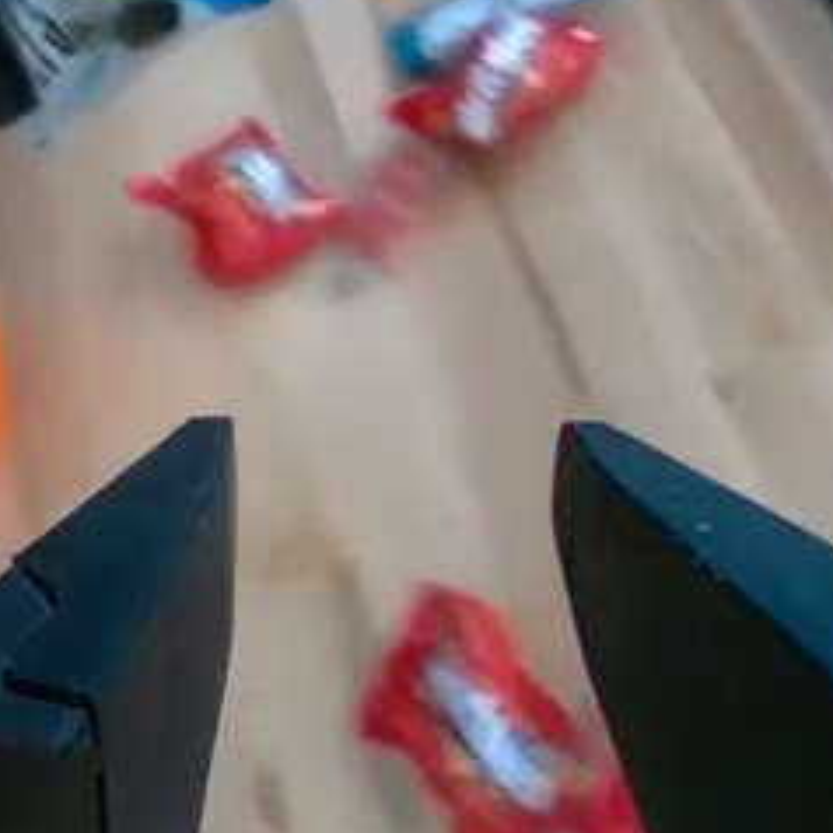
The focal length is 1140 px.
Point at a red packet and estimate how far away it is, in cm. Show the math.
Location: (250, 208)
Edges: (194, 244), (283, 159)
Span in pixels = √((283 - 194)² + (244 - 159)²) = 123 px
Physical span ≈ 4.9 cm
Depth = focal length × physical span / span in pixels = 1140 × 4.9 / 123 = 45.4 cm
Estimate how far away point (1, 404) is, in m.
0.460
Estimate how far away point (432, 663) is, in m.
0.340
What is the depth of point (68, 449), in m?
0.451
